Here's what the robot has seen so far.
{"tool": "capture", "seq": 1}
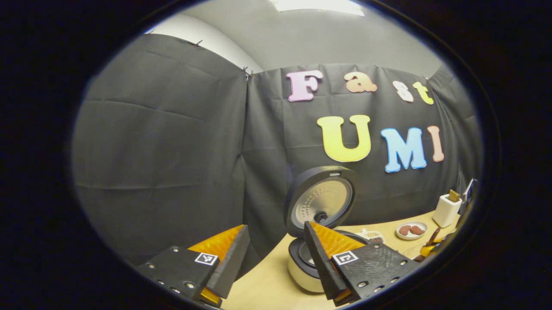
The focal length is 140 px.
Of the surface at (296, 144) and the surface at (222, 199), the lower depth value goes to the surface at (222, 199).
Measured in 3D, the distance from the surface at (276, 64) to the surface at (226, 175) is 3037 mm.
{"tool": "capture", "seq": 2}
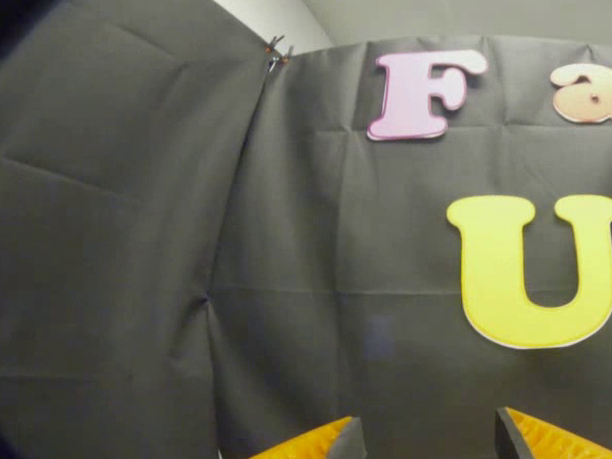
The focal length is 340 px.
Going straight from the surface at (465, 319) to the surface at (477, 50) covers 830 mm.
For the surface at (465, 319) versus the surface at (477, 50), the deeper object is the surface at (477, 50).
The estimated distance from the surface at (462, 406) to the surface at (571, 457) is 498 mm.
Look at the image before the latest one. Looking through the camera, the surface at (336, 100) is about 816 mm away.
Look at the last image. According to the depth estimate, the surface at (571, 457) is 60 mm from the camera.
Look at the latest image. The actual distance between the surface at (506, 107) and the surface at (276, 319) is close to 750 mm.
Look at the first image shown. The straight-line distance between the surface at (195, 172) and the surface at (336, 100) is 1018 mm.
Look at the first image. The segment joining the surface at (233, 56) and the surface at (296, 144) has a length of 2184 mm.
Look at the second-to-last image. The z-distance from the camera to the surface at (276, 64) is 2491 mm.
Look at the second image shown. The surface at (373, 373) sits 545 mm from the camera.
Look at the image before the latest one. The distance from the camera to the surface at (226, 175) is 812 mm.
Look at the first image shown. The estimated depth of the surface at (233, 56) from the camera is 1670 mm.
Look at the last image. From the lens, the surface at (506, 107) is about 612 mm away.
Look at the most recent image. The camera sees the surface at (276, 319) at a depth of 669 mm.
